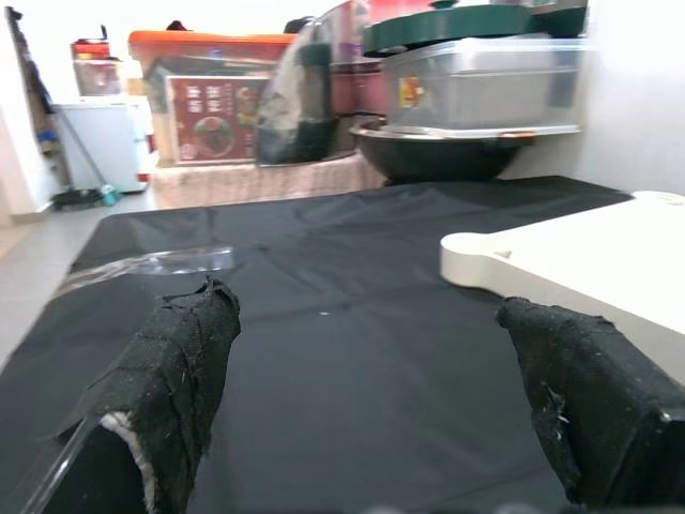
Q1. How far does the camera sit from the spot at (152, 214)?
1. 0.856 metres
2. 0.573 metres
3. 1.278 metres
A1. 2

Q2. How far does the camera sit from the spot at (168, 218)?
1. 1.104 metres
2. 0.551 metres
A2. 2

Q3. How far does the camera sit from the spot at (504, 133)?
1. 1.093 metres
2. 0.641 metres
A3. 2

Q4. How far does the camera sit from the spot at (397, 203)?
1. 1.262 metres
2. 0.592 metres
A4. 2

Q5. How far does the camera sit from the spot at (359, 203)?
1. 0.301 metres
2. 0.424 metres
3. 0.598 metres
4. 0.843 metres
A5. 3

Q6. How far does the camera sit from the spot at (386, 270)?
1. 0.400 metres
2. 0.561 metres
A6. 1

